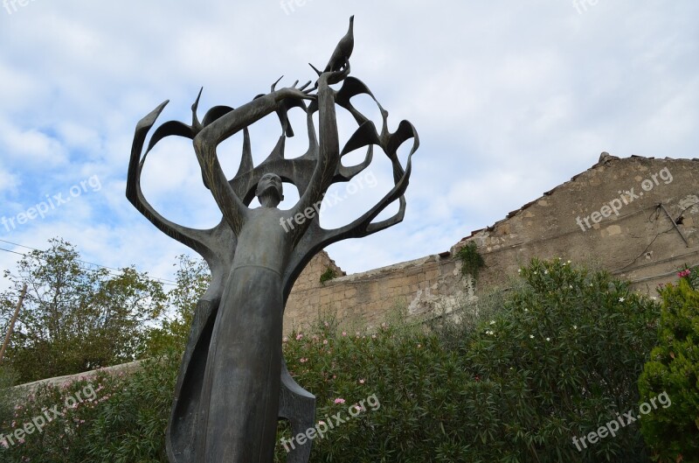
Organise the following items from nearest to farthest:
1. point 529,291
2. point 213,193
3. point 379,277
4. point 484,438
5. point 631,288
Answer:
point 213,193 → point 484,438 → point 529,291 → point 631,288 → point 379,277

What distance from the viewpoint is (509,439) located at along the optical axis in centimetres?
435

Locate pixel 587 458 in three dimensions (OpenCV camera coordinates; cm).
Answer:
(181, 172, 414)

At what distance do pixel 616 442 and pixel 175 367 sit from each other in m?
4.49

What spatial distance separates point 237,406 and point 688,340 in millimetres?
2922

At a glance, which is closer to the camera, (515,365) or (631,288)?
(515,365)

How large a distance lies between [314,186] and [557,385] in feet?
9.86

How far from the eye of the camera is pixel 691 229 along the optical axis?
9234 millimetres

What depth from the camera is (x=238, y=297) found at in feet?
8.75

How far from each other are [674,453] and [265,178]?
3.10 metres

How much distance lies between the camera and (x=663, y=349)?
371 cm

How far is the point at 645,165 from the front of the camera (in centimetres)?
991

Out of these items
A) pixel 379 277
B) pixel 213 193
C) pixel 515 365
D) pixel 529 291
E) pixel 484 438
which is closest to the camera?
pixel 213 193

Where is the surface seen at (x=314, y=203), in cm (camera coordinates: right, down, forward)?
(-20, -16, 306)

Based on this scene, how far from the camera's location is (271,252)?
9.45 feet

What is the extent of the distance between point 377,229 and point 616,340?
2.65 metres

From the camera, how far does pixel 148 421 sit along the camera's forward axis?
495 centimetres

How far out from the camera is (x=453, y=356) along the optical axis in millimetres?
4984

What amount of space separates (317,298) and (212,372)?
9489mm

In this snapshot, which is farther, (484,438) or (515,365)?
(515,365)

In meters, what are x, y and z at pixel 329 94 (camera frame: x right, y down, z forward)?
(-0.11, -0.79, 3.13)

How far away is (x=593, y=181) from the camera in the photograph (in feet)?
33.5
